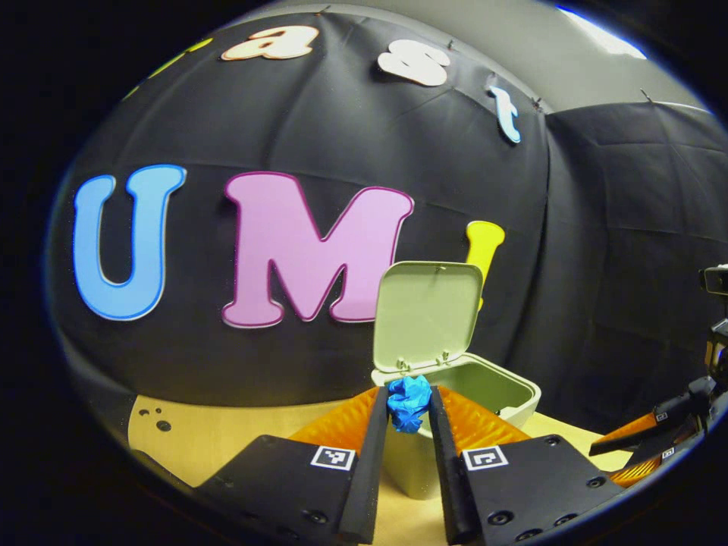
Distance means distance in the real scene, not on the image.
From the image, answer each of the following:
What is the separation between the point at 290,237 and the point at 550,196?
1007 millimetres

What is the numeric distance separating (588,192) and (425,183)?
2.532ft

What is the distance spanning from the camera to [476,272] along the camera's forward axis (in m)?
0.376

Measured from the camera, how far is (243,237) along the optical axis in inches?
13.56

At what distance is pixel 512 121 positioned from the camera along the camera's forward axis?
1.858 feet

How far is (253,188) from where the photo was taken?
1.088ft

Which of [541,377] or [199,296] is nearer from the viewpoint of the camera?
[199,296]

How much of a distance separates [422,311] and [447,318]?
2.27 inches

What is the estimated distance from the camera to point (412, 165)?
0.451 meters

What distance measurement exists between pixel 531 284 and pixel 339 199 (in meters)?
0.801

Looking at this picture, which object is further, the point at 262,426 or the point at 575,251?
the point at 575,251

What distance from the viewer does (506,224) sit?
61.8 centimetres

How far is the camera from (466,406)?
0.097 m

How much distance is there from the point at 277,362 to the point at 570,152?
1344 mm

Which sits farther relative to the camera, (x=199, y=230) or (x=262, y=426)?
(x=262, y=426)

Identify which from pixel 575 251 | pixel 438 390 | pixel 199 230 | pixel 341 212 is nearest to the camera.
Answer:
pixel 438 390

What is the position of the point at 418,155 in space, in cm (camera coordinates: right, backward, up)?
(10.6, -45.1, 28.4)

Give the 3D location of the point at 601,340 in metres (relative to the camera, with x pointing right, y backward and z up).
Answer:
(0.828, -0.513, -0.277)

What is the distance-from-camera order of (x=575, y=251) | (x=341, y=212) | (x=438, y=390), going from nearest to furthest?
(x=438, y=390) < (x=341, y=212) < (x=575, y=251)

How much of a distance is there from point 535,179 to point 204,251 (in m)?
0.992

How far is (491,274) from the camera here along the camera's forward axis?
62.5 centimetres

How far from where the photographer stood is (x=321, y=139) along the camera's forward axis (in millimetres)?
359

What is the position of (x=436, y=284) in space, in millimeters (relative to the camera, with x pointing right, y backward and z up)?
(108, -352, -20)
